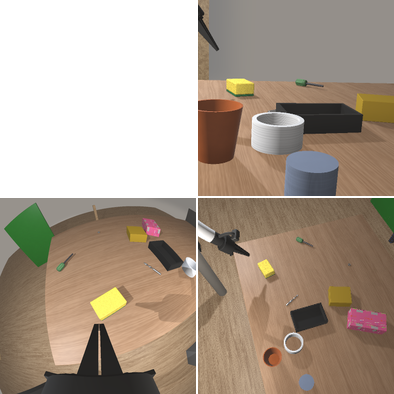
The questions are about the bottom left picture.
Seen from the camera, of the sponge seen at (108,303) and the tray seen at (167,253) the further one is the tray.
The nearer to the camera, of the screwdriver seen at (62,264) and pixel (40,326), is the screwdriver seen at (62,264).
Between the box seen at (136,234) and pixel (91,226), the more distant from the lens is pixel (91,226).
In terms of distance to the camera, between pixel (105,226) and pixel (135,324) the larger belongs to pixel (105,226).
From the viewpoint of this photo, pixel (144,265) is 33.8 centimeters away.
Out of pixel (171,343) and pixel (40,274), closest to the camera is pixel (171,343).
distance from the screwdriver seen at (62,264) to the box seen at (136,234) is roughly 40.1 centimeters
